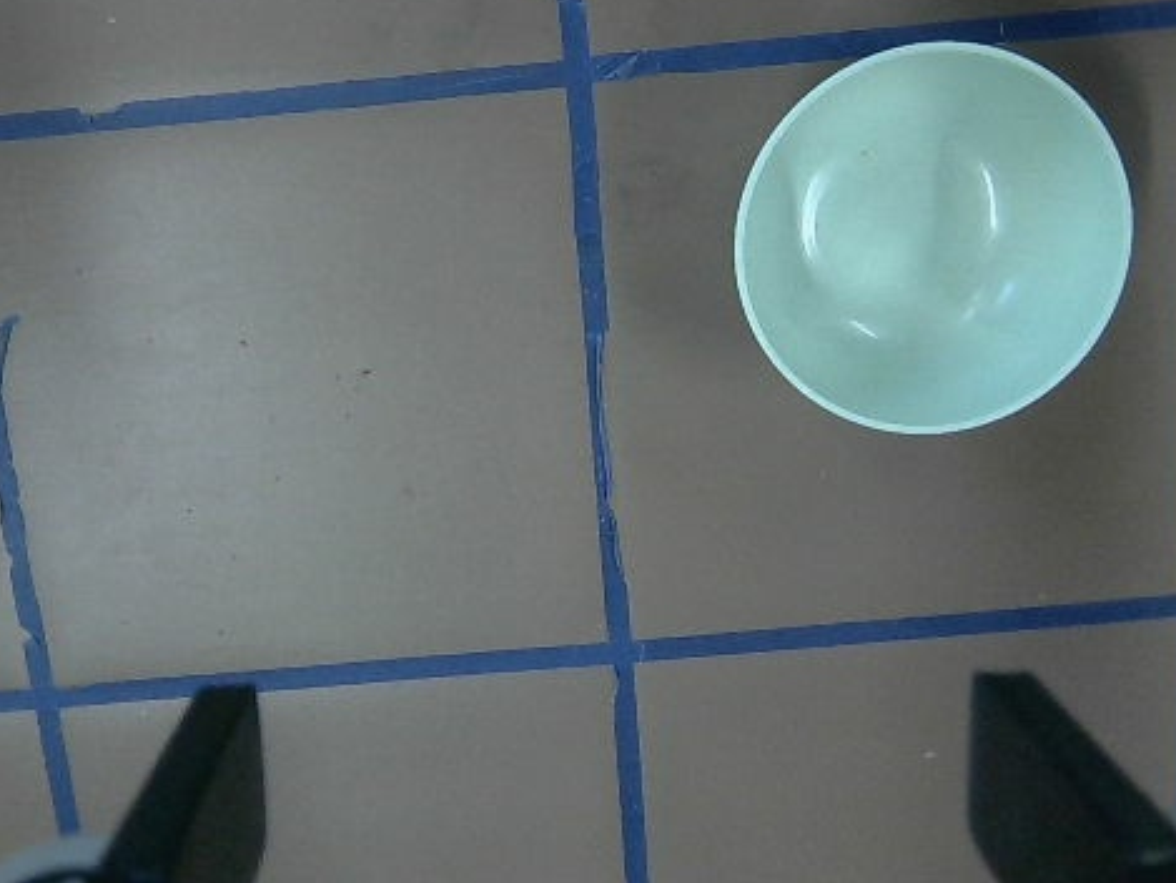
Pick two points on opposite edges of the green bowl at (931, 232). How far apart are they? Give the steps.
True span ≈ 13.7 cm
Edge pixels: (934, 43), (934, 432)
Apparent span = 432 - 43 = 389 px
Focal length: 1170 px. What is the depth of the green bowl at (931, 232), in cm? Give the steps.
Distance from the camera = focal length * true span / apparent span = 1170 * 13.7 / 389 = 41.2 cm
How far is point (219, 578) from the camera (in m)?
0.48
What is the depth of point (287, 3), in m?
0.44
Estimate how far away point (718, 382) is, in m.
0.47
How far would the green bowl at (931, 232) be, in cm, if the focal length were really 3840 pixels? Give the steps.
Distance from the camera = focal length * true span / apparent span = 3840 * 13.7 / 389 = 135.2 cm
